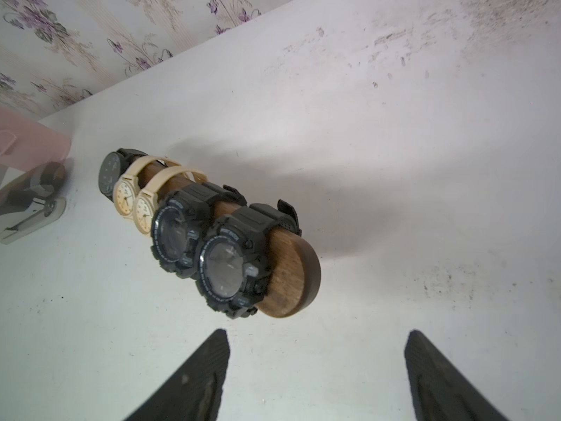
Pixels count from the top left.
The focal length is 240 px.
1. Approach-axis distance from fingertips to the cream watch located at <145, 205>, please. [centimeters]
11.4
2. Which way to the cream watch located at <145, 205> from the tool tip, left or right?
left
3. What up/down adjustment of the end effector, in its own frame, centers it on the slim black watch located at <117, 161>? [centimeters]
2.4 up
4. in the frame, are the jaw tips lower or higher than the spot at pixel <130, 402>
higher
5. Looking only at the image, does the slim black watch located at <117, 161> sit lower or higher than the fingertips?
higher
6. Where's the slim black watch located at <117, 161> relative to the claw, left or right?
left
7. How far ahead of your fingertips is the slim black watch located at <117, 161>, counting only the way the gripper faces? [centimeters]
16.1
